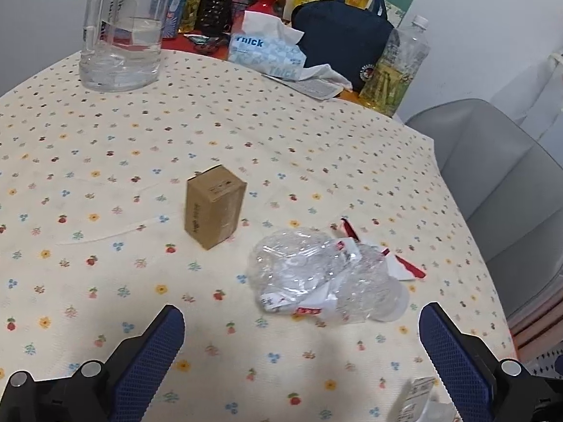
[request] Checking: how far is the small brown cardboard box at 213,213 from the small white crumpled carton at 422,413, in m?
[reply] 0.19m
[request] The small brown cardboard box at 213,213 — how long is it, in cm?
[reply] 6cm or so.
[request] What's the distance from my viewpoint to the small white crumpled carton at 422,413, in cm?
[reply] That's 16cm.
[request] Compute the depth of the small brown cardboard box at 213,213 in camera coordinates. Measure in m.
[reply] It's 0.18m away.
